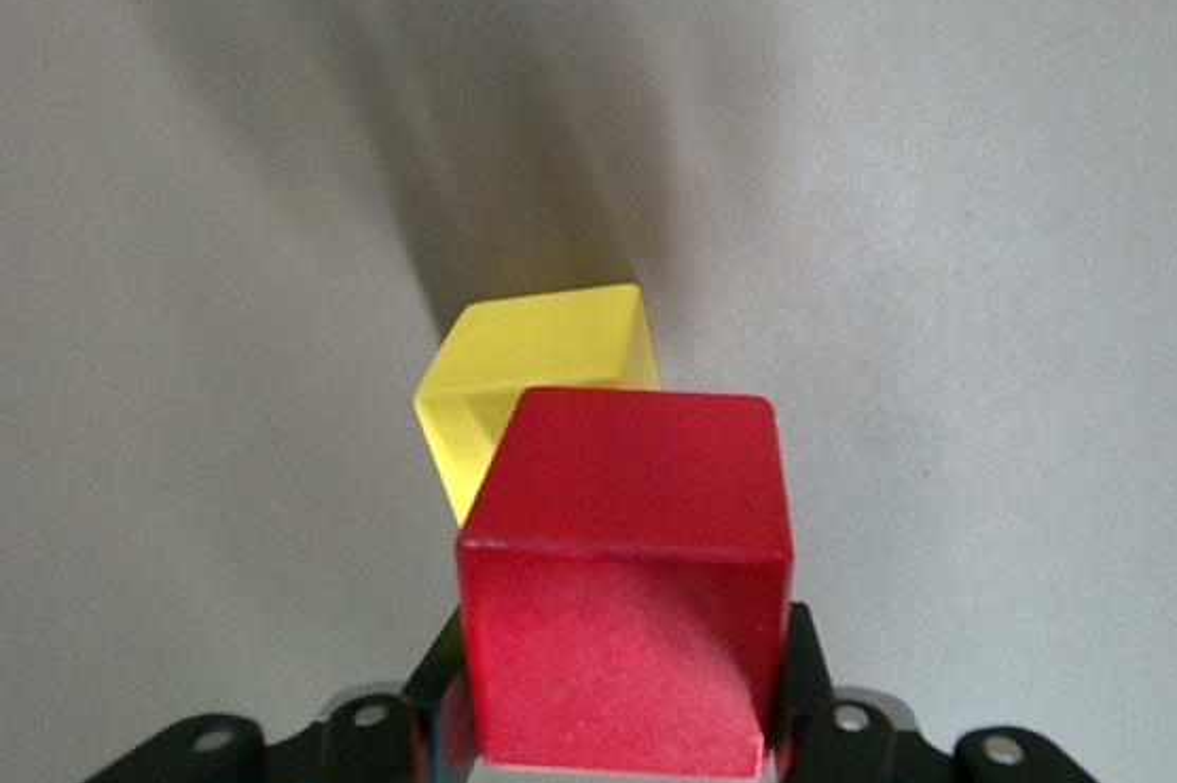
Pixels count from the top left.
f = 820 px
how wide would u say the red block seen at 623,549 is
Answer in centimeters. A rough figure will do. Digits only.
5
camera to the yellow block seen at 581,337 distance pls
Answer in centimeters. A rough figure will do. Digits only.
20
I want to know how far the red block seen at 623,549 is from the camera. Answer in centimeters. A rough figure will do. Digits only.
12
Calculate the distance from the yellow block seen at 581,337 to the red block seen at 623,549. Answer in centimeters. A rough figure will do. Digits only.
9
